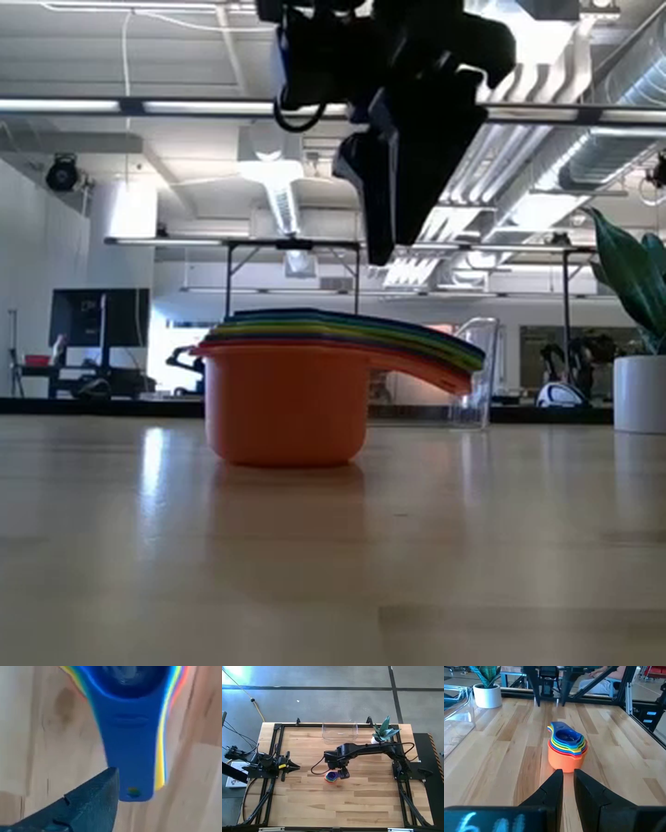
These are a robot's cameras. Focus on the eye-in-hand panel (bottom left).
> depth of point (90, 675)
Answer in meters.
Around 0.147 m.
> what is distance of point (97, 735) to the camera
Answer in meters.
Somewhere near 0.230 m.
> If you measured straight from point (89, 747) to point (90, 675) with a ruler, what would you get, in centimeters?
The distance is about 9.9 cm.
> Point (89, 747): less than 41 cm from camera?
yes
